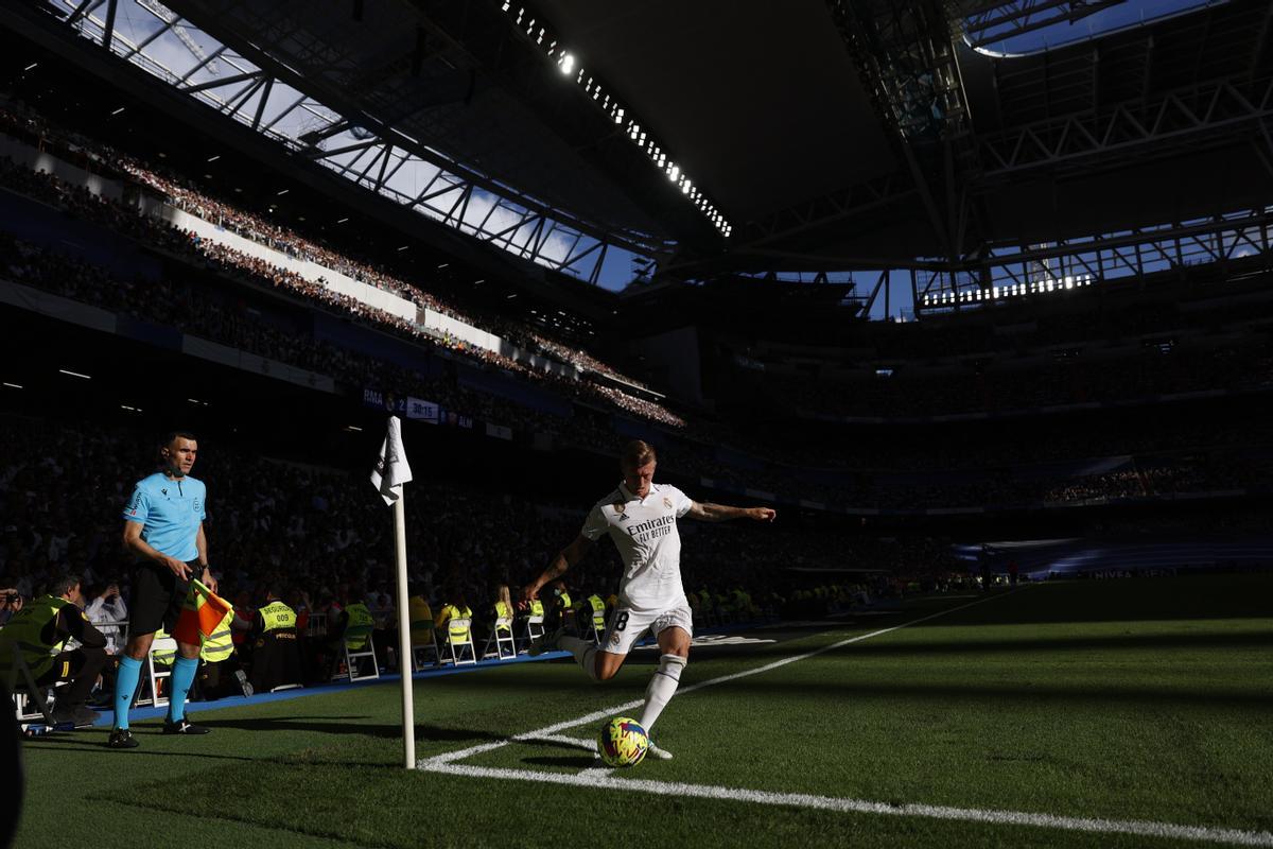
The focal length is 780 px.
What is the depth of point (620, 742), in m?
4.410
